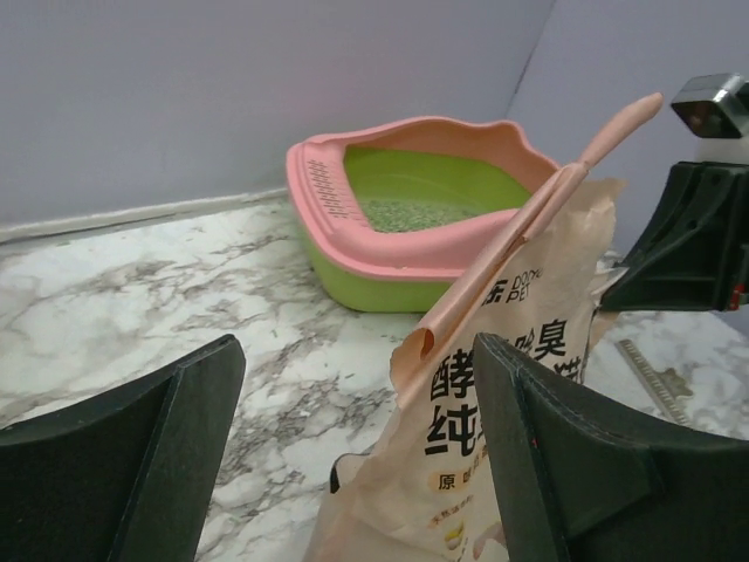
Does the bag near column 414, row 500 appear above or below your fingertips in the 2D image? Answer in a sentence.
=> The bag near column 414, row 500 appears below the fingertips in the 2D image.
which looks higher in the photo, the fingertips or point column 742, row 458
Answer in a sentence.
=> In the photo, the fingertips appear higher than point column 742, row 458.
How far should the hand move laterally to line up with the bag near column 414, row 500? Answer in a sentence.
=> To line the gripper up with the bag, it needs to move 2.4 cm right.
